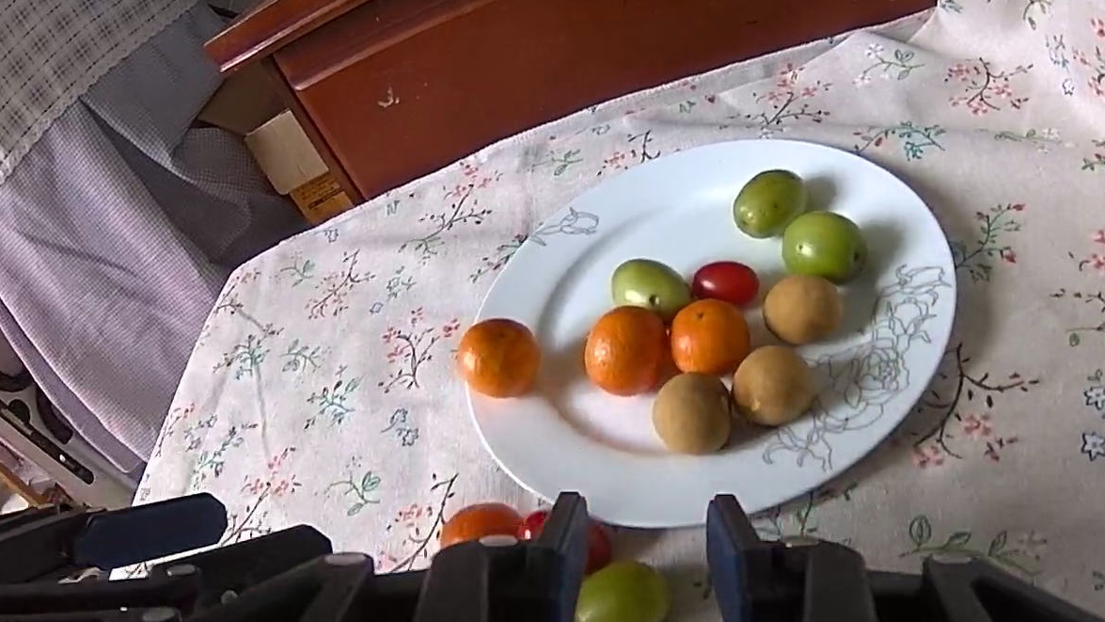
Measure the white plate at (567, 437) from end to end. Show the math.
Physical size ≈ 20.0 cm
Edge pixels: (470, 400), (953, 267)
Size in the image = √((953 − 470)² + (400 − 267)²) = 501 px
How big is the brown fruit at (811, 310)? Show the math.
Physical size ≈ 2.9 cm
Edge pixels: (763, 310), (843, 310)
Size in the image = 843 − 763 = 80 px
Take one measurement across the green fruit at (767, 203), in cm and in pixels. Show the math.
Physical size ≈ 3.5 cm
Edge pixels: (739, 229), (798, 176)
Size in the image = √((798 − 739)² + (229 − 176)²) = 79 px
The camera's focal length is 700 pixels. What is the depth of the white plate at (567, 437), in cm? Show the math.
Depth = focal length × physical size / size in the image = 700 × 20.0 / 501 = 27.9 cm
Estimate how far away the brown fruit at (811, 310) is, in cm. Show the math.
Depth = focal length × physical size / size in the image = 700 × 2.9 / 80 = 25.4 cm
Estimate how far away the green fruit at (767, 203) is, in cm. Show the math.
Depth = focal length × physical size / size in the image = 700 × 3.5 / 79 = 31.0 cm
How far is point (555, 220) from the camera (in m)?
0.347
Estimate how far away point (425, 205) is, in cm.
43.3
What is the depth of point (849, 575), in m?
0.086
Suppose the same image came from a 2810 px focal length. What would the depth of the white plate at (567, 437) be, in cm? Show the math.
Depth = focal length × physical size / size in the image = 2810 × 20.0 / 501 = 112.2 cm
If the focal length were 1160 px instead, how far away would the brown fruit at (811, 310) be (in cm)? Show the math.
Depth = focal length × physical size / size in the image = 1160 × 2.9 / 80 = 42.0 cm
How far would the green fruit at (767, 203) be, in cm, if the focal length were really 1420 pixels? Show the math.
Depth = focal length × physical size / size in the image = 1420 × 3.5 / 79 = 62.9 cm
